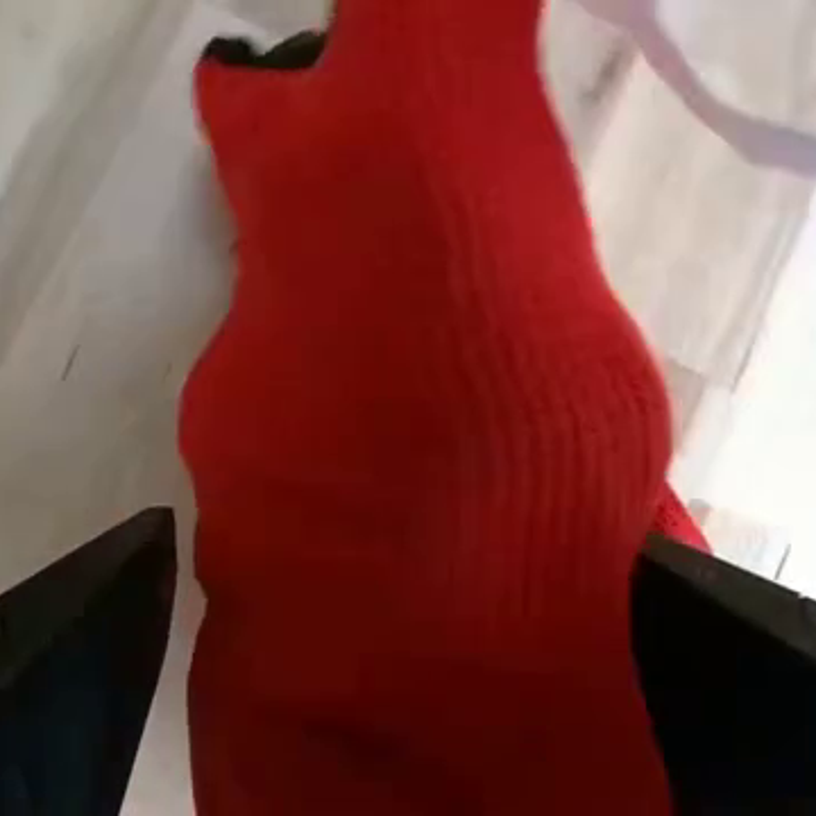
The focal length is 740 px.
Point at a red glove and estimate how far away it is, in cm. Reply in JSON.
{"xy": [415, 409], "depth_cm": 8.7}
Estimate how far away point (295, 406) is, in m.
0.094
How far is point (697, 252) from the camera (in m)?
0.137
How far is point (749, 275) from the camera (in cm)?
14.0
